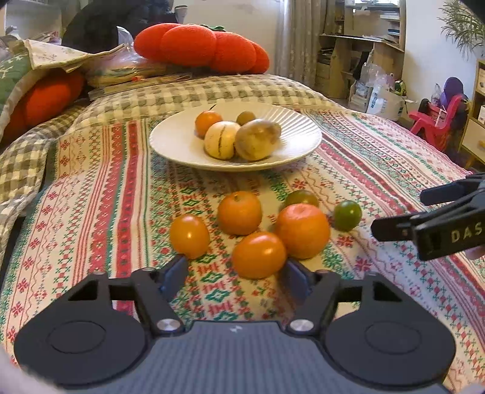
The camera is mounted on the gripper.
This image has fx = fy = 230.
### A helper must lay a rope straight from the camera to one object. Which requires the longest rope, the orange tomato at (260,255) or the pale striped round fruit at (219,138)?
the pale striped round fruit

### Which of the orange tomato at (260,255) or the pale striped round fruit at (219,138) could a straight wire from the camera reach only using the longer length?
the pale striped round fruit

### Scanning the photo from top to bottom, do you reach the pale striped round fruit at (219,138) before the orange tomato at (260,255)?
yes

